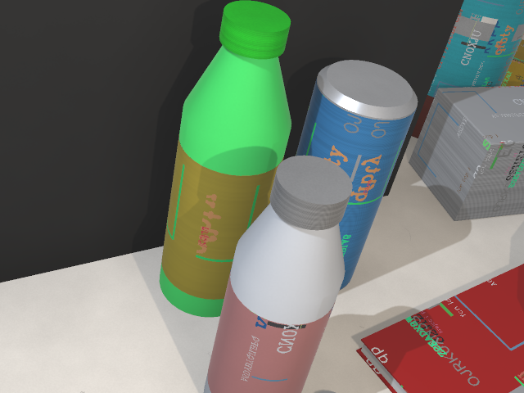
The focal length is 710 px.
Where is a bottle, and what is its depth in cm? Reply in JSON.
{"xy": [282, 282], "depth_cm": 28.0}
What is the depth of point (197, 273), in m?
0.377
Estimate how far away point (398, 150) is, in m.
0.369
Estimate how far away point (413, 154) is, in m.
0.548
